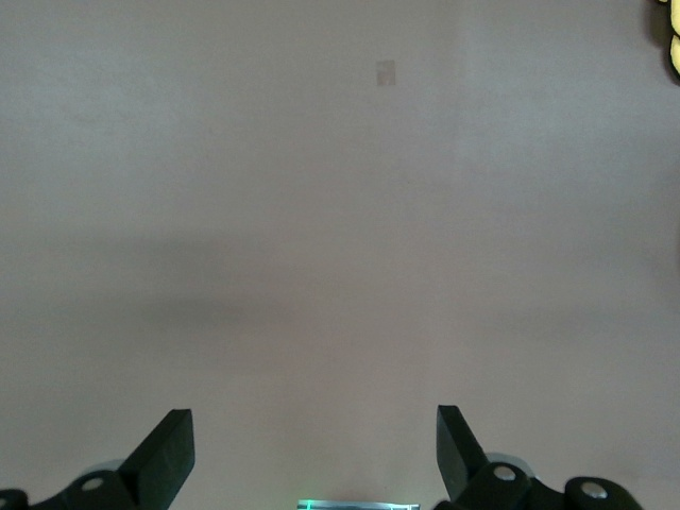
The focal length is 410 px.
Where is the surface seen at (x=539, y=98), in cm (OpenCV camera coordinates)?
(24.9, -20.5, 51.8)

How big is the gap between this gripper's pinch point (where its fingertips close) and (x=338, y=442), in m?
0.507

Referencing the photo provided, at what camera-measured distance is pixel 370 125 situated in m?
0.524

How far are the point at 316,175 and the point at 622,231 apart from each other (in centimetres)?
42.1

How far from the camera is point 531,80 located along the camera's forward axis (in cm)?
51.4

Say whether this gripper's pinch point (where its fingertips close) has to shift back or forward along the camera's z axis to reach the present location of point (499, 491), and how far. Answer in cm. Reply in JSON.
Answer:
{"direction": "back", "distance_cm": 6.8}

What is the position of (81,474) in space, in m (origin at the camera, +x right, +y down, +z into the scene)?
(-0.406, 0.333, 0.632)

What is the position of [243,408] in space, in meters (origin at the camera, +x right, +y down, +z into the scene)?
(-0.148, 0.221, 0.610)

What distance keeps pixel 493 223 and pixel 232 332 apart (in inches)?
15.39

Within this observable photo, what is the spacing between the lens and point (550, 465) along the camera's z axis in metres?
0.633

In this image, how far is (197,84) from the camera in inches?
20.19

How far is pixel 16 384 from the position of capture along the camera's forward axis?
59.9 centimetres

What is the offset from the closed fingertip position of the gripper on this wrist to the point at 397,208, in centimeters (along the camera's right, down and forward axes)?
(8.3, -13.0, 38.2)

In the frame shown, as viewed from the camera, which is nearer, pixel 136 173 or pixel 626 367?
pixel 136 173

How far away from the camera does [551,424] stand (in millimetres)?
618

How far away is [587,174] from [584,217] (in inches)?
2.22

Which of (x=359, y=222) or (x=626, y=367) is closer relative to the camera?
(x=359, y=222)

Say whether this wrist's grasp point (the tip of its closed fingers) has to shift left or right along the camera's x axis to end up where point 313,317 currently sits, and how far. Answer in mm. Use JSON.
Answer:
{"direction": "left", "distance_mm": 31}

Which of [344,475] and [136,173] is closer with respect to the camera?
[136,173]

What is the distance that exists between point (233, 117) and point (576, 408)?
0.641 m

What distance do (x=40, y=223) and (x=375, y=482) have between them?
2.008 ft

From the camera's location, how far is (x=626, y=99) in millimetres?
519

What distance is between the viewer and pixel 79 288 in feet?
1.865

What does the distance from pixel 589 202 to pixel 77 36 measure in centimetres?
68.5

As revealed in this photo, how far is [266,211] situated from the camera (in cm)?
54.7
